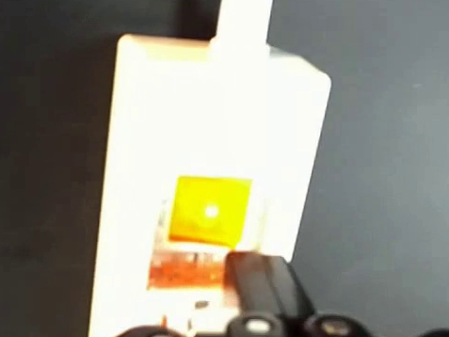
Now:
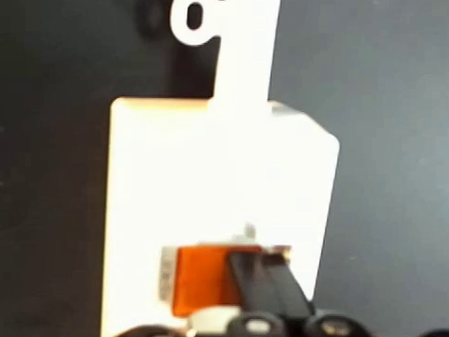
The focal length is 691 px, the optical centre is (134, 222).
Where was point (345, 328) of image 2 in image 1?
on the gripper
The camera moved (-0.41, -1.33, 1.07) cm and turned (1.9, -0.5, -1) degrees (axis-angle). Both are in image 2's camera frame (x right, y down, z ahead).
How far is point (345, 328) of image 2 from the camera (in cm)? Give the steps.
In image 1: it moves with the camera, so can't triangulate
Depth ~ 12.8 cm
